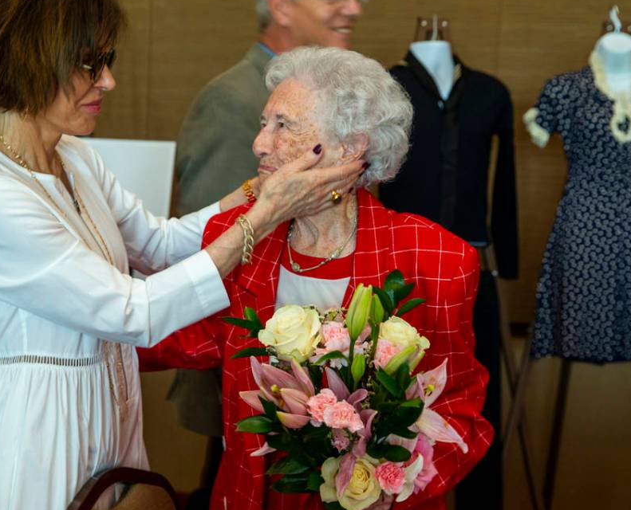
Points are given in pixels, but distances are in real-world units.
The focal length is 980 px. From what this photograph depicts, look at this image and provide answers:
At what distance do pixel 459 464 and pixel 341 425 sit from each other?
0.50 metres

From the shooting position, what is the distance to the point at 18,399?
186cm

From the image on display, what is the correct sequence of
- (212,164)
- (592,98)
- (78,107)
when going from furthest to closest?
(592,98) > (212,164) > (78,107)

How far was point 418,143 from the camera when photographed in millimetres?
3313

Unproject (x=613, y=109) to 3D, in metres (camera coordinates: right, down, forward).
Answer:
(1.04, -0.51, 3.46)

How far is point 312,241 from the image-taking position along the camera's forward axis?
2.12 meters

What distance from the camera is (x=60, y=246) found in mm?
1810

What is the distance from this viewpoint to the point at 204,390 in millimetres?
3095

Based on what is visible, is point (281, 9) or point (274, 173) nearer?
point (274, 173)

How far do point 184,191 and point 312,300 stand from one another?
1093 mm

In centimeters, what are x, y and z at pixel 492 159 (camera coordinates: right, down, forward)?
(75, -40, 418)

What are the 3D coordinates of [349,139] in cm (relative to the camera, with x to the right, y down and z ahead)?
(7, -25, 209)

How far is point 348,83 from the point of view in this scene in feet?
6.83

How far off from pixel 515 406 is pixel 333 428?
2039 millimetres

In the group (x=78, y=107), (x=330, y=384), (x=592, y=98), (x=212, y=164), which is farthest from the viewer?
(x=592, y=98)

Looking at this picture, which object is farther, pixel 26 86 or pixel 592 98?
pixel 592 98

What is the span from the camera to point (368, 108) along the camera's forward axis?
209cm

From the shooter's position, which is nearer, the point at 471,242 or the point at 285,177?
the point at 285,177

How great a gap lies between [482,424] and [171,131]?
2.89m

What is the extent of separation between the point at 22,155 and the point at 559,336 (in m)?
2.24

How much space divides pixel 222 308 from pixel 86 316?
281 millimetres

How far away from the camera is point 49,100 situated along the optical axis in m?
1.91

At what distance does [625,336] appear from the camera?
352cm
